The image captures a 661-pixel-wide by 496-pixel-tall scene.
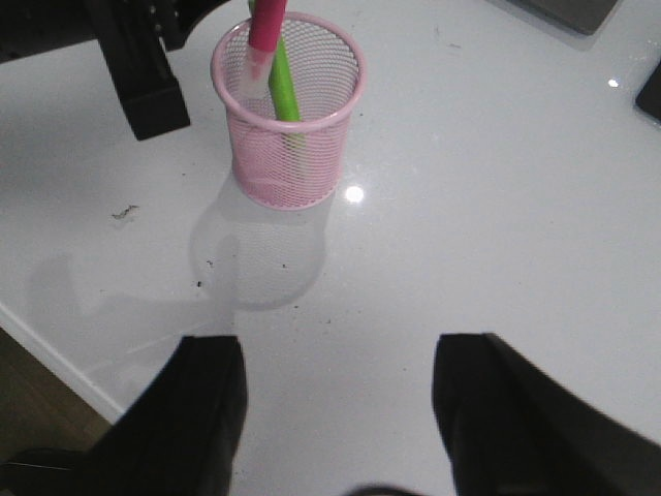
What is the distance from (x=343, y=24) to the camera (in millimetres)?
451

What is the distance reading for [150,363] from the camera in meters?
0.306

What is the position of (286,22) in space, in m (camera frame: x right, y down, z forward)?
(-0.025, -0.130, 0.312)

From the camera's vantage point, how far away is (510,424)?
0.282 ft

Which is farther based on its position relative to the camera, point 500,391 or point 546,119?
point 546,119

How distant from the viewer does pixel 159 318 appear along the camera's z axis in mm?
319

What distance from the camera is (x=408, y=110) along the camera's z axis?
1.354 feet

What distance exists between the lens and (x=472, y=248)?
14.17 inches

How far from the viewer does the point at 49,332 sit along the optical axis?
30.9 centimetres

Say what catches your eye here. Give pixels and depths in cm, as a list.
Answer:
- cup (287, 165): 31.2 cm

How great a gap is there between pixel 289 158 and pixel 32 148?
0.198m

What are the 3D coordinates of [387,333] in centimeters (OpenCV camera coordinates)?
(3.9, 6.2, 32.7)

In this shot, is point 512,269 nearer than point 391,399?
No

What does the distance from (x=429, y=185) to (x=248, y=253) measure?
0.144m

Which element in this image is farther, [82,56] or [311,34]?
[82,56]

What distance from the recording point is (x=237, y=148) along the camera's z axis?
12.37 inches

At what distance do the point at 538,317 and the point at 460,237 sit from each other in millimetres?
74
